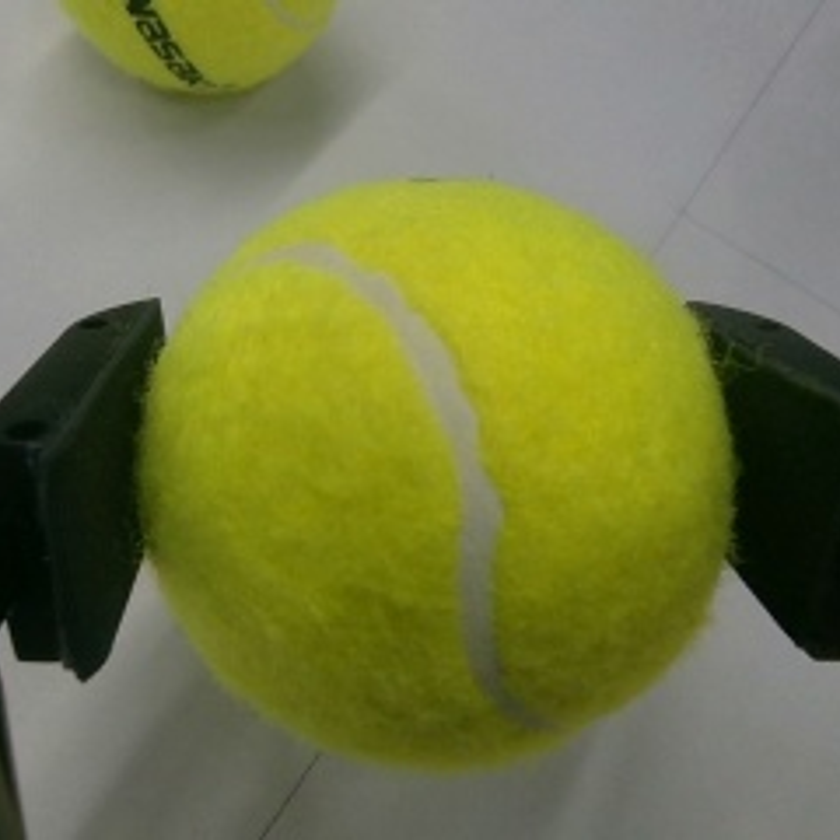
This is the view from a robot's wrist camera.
The breadth of the tennis ball at <435, 446> is about 65 mm.
